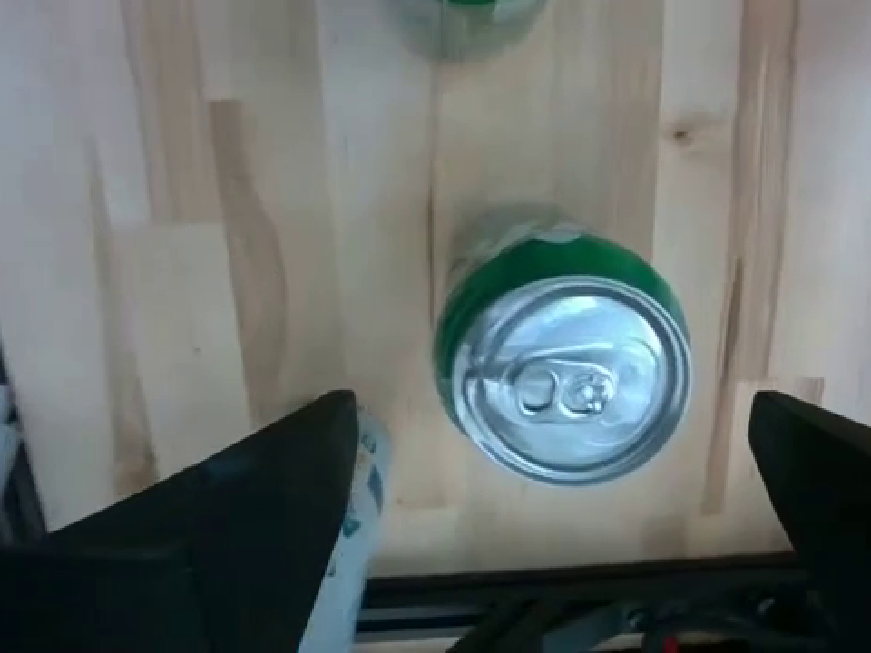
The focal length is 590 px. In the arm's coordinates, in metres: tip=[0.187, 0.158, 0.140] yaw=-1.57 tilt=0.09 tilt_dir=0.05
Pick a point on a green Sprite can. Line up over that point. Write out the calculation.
Green Sprite can: pixel (559, 350)
Going straight down, the gripper lands at: (564, 379)
Gap right in the picture ≈ -0.001 m
Gap up in the picture ≈ 0.006 m
Picture right, in the arm's axes = (cos(yaw), sin(yaw)) = (cos(-1.57), sin(-1.57)) = (0.001, -1.000)
Picture up, in the arm's axes = (-sin(yaw), cos(yaw)) = (1.000, 0.001)
Move = gap right × picture right + gap up × picture up = -0.001 × (0.001, -1.000) + 0.006 × (1.000, 0.001) = (0.006, 0.001) m
Goal = tip + move = (0.187, 0.158) + (0.006, 0.001) = (0.193, 0.159) m
Distance to move = √(0.006² + 0.001²) = 0.006 m
Already lined up (within 0.02 m)? 0.006 < 0.02, so yes
